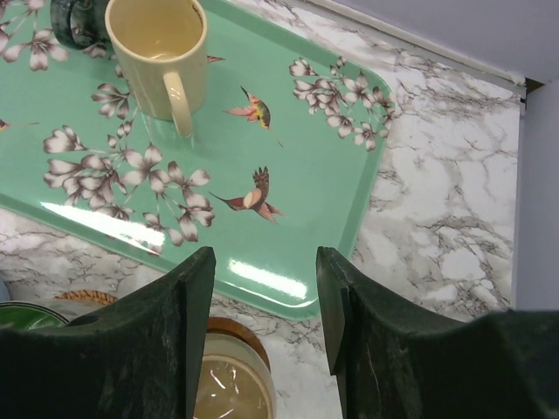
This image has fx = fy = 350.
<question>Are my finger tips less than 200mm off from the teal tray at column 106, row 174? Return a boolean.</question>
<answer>False</answer>
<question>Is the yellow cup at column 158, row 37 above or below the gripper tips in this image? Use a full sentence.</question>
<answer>The yellow cup at column 158, row 37 appears above the gripper tips in the image.</answer>
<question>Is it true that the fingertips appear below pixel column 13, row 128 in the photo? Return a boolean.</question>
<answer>True.</answer>
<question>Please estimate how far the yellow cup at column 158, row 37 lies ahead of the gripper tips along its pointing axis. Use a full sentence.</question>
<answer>The remaining forward travel before the fingers are even with the yellow cup at column 158, row 37 is 275mm.</answer>
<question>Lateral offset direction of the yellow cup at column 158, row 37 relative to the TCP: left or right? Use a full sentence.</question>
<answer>Measured against the claw, the yellow cup at column 158, row 37 lies left.</answer>
